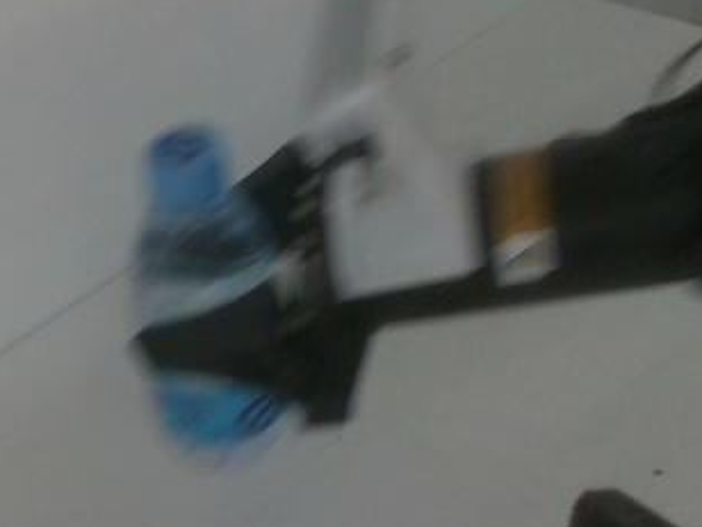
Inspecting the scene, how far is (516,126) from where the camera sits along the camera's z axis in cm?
76.7

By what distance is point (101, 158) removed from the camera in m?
0.634

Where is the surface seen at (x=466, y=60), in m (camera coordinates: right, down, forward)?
(0.090, -0.160, 0.847)

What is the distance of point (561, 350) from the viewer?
0.590 meters

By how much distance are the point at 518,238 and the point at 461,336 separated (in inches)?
10.11

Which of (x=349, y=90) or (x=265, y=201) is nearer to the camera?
(x=349, y=90)

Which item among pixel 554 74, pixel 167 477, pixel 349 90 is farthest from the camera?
pixel 554 74

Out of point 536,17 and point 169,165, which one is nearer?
point 169,165

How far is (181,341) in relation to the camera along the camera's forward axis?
379 millimetres

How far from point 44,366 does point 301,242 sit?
32.6cm

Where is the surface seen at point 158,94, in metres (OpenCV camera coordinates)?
(-0.121, -0.107, 0.646)

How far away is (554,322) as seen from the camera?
0.609 metres

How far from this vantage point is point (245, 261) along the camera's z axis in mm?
376

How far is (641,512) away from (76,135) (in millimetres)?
547

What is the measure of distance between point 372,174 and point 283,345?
0.250 feet

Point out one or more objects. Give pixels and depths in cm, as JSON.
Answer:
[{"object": "bottle", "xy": [197, 268], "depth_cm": 37.7}]

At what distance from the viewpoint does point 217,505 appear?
533mm

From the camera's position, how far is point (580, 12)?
880 mm
